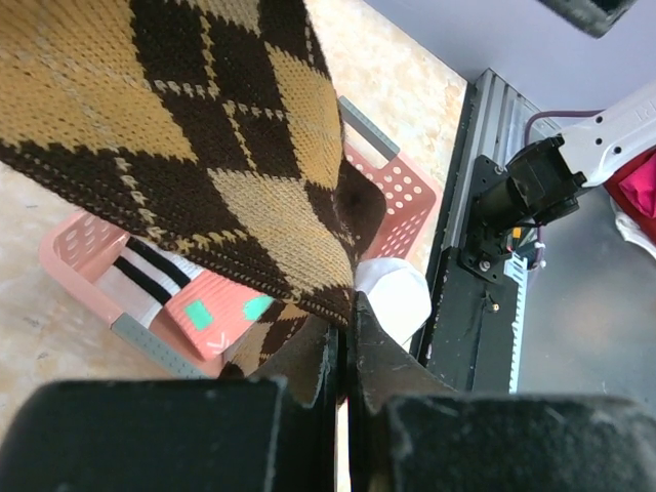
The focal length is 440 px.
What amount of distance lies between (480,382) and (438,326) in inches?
3.01

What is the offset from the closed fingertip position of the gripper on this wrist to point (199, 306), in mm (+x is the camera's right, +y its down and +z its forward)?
(-103, 27, 189)

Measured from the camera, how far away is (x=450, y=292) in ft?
1.687

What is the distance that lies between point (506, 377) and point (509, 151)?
1.190 feet

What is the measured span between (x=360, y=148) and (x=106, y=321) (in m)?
0.297

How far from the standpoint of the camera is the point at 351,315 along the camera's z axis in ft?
0.383

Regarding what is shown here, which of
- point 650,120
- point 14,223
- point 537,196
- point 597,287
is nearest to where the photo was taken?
point 14,223

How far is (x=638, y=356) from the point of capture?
0.643m

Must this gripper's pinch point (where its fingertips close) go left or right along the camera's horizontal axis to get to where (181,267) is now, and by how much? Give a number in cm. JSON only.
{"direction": "left", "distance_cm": 11.2}

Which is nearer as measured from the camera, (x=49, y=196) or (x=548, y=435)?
(x=548, y=435)

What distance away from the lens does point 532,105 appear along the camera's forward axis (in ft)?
2.554

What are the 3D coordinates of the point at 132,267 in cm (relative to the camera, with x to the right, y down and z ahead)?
(-14.5, 1.6, 33.5)

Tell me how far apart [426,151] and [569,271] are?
0.283 metres

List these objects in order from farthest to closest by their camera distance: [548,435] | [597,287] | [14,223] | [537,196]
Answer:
[597,287], [537,196], [14,223], [548,435]

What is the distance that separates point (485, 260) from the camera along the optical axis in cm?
55.2

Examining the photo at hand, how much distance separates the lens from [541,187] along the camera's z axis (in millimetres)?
483

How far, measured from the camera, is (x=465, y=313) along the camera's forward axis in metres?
0.513

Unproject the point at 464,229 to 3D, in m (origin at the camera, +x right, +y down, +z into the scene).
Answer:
(0.176, -0.022, 0.563)

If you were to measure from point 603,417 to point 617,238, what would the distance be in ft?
2.813

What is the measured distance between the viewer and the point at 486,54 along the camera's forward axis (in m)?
0.740

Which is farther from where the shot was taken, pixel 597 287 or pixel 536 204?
pixel 597 287

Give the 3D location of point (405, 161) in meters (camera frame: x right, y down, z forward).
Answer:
(0.078, -0.085, 0.445)

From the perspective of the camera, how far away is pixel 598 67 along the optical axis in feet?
2.269

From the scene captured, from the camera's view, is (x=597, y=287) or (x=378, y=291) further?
(x=597, y=287)

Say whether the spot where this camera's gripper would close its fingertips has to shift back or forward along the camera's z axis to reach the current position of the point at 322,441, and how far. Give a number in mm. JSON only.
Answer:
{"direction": "back", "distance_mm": 101}

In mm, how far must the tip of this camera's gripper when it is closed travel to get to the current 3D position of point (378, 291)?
216

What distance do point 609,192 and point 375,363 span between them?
0.831 metres
